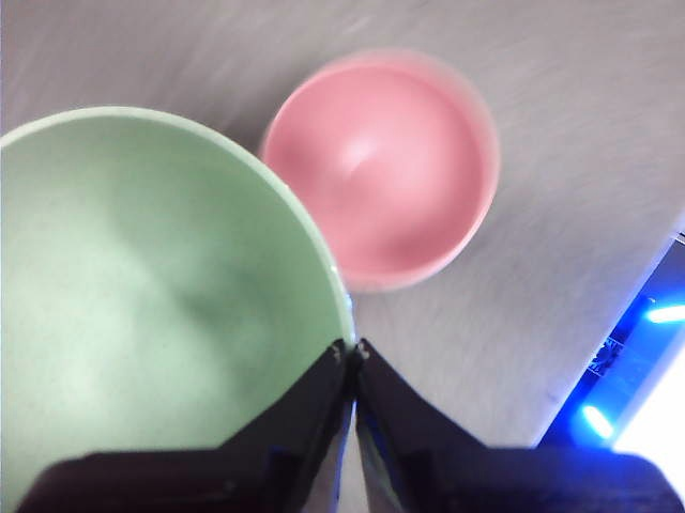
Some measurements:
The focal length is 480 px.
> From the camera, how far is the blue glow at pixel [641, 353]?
Approx. 36.3 cm.
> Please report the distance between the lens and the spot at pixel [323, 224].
Approx. 38.3 cm.
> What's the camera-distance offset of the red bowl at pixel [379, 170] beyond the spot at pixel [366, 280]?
Approx. 6.2 cm.
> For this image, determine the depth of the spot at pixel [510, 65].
Approx. 39.1 cm.
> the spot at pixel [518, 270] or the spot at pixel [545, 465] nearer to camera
The spot at pixel [545, 465].
